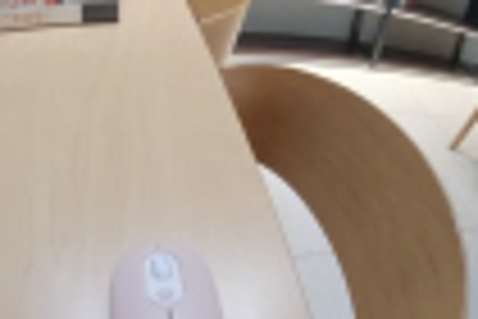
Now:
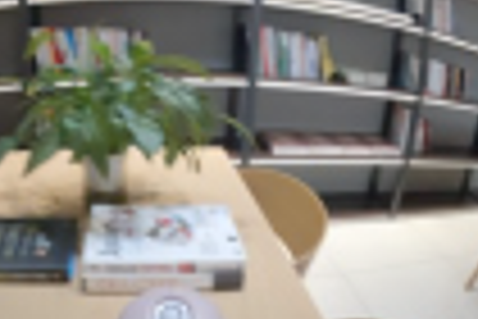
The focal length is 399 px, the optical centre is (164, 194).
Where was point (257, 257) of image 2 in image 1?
[148, 3]
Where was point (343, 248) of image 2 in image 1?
hidden
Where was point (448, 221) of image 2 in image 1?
[435, 82]
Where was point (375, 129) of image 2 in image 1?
out of view
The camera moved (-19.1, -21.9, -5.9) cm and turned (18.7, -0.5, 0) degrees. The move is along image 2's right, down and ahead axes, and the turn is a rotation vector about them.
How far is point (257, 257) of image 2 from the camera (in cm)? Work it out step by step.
In image 1: (148, 3)
Lens distortion: too large to triangulate
Estimated depth: about 73.3 cm
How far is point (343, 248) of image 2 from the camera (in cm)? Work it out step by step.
In image 1: hidden, so can't triangulate
Estimated depth: about 210.1 cm
